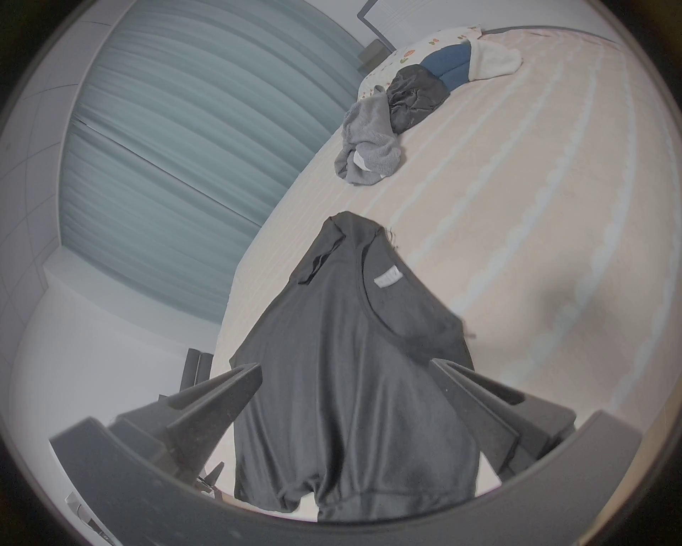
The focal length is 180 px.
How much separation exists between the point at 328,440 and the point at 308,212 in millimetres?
556

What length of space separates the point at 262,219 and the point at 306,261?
1372mm

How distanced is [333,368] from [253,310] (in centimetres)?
43.9

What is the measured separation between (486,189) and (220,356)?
103.0 centimetres

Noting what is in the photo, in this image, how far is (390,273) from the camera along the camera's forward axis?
21.9 centimetres

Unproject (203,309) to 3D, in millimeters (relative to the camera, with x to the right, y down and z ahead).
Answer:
(-1763, 458, 2001)

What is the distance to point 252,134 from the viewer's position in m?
1.08

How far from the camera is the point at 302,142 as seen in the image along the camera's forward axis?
1.21 metres

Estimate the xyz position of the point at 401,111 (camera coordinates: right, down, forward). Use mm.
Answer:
(136, -361, 315)

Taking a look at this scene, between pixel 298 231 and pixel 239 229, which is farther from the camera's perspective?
pixel 239 229

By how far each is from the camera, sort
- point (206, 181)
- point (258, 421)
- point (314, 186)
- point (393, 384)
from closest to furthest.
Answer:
1. point (393, 384)
2. point (258, 421)
3. point (314, 186)
4. point (206, 181)

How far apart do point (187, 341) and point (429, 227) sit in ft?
8.76

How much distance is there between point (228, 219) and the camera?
143.8 cm

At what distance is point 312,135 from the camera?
3.902 feet

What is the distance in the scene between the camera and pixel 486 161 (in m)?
0.17

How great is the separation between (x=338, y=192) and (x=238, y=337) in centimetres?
58.5

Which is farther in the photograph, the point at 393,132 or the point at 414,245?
the point at 393,132

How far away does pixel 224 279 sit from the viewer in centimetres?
182.1

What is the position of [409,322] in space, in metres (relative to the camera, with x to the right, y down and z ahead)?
(0.069, 0.050, 0.175)

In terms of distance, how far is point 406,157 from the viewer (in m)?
0.30

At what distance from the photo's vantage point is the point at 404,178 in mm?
276

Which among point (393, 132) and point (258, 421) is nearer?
point (258, 421)

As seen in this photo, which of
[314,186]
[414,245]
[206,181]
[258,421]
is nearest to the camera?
[414,245]
